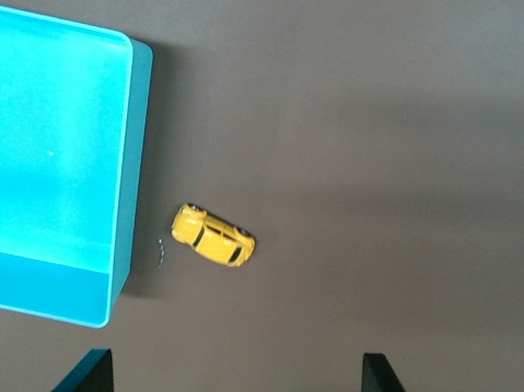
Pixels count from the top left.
Horizontal move in the image needed to bring the car near column 213, row 237 to the bin near column 125, row 168: left.
Toward the car near column 213, row 237, the bin near column 125, row 168 must move in the image in this vertical direction: down.
